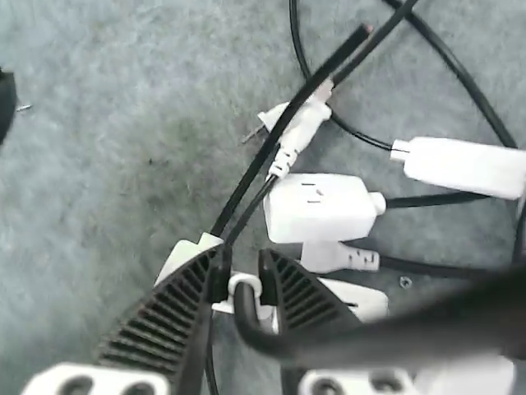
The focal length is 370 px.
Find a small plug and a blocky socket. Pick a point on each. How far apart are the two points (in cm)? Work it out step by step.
Small plug: pixel (295, 127), depth ≈ 18.6 cm
Blocky socket: pixel (320, 208), depth ≈ 17.3 cm
Gap in the image plane ≈ 4.1 cm
Depth gap = 18.6 - 17.3 = 1.3 cm
Total distance = √(gap in the image plane² + depth gap²) = √(4.1² + 1.3²) = 4.3 cm
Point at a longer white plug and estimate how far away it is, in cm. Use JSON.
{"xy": [461, 164], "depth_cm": 17.1}
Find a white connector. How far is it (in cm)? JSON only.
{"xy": [245, 278], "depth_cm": 11.7}
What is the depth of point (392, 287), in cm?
19.2
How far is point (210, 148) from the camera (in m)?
0.219
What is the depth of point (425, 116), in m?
0.210
